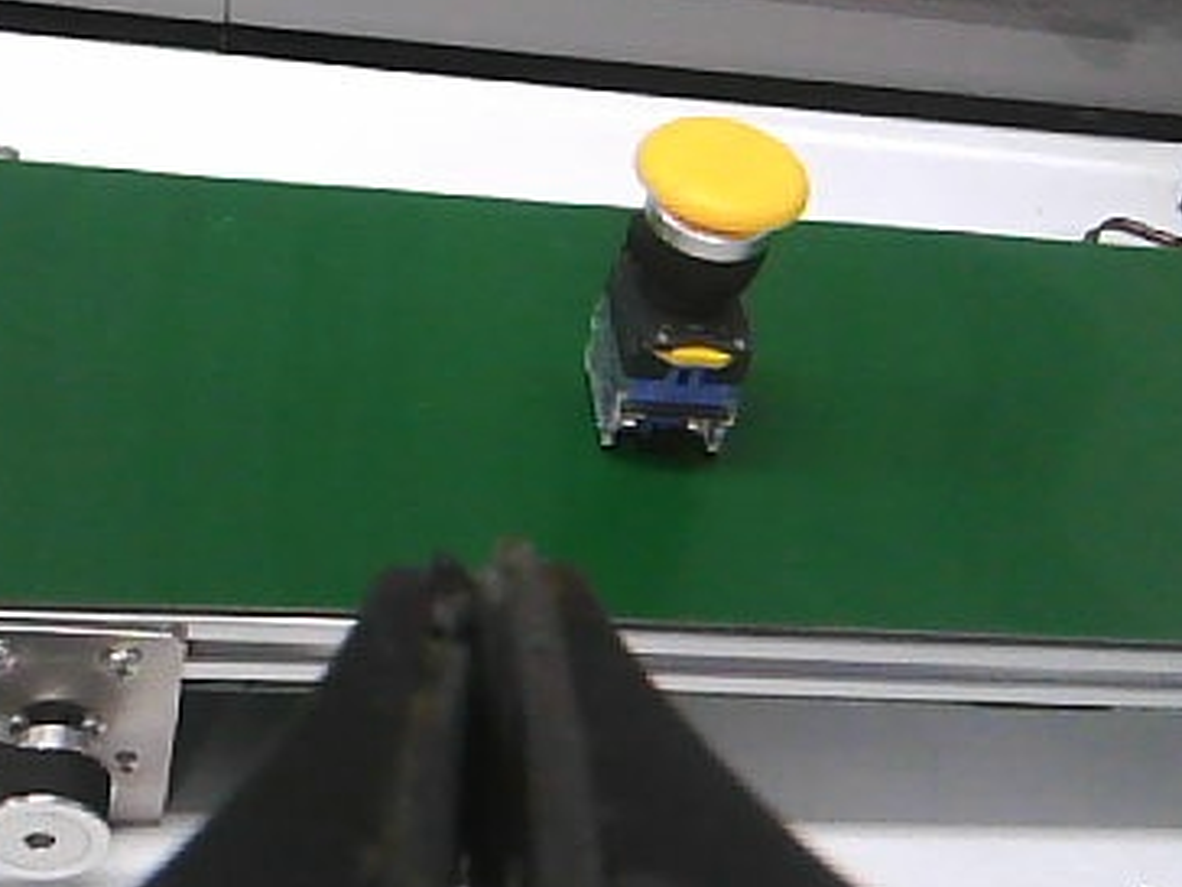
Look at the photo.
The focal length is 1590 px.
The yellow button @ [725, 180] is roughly 0.04 meters across.
